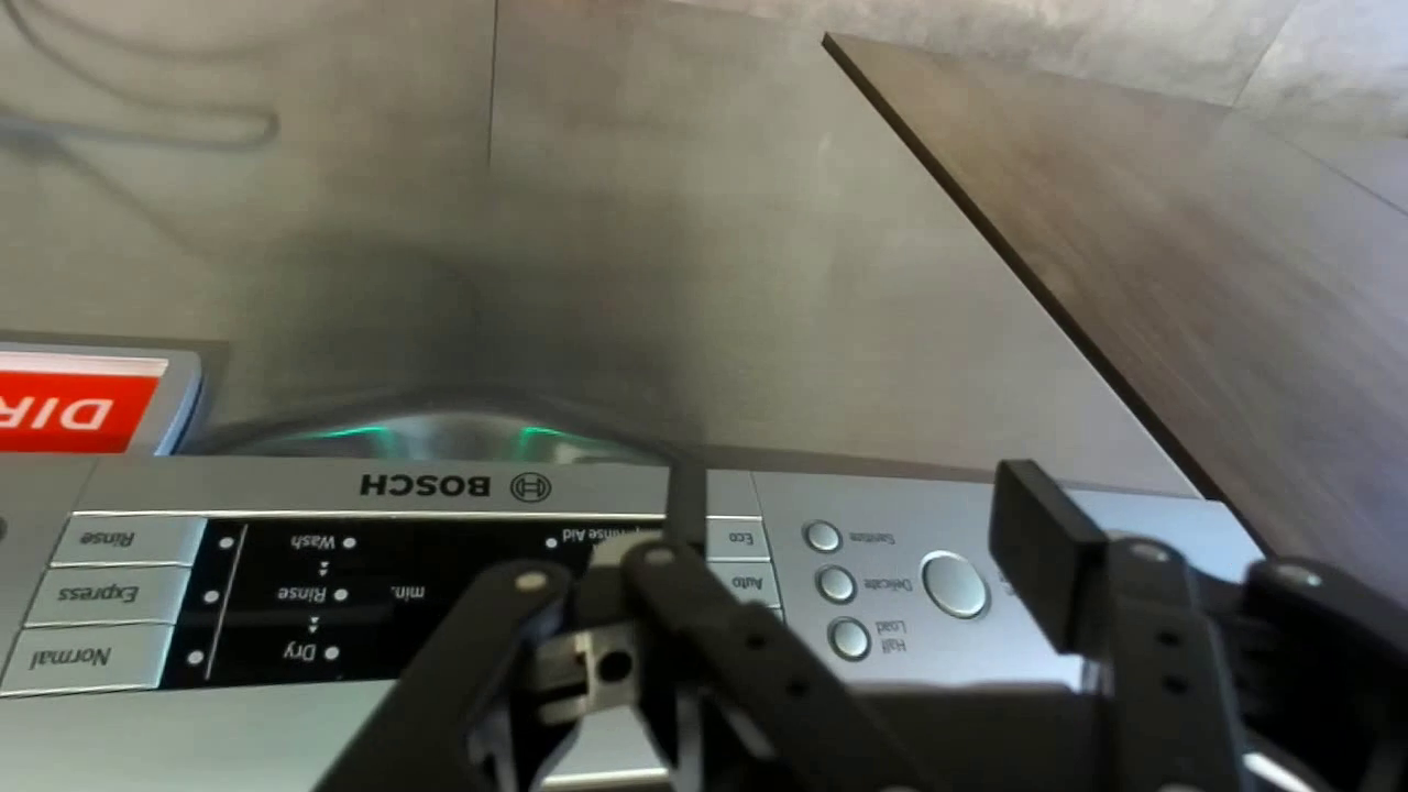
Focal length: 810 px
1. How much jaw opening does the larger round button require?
2.3 centimetres.
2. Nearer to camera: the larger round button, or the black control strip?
The black control strip.
